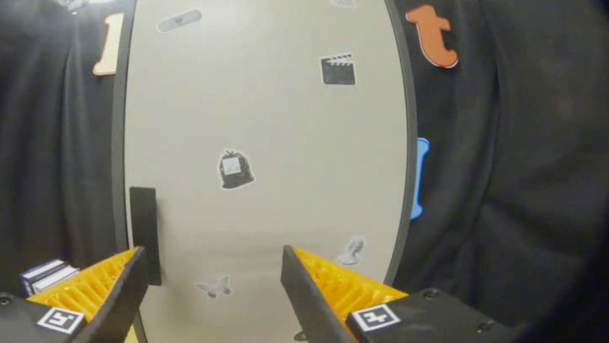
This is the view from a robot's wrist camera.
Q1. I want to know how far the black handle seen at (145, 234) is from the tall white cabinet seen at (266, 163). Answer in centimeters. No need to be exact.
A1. 17 centimeters.

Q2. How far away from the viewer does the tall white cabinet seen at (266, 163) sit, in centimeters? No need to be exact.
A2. 31 centimeters.

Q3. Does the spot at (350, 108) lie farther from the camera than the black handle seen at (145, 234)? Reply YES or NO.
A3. YES.

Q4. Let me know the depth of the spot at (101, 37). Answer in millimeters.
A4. 742 millimeters.

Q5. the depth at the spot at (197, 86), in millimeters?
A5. 277 millimeters.

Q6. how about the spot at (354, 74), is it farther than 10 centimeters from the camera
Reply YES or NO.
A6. YES.

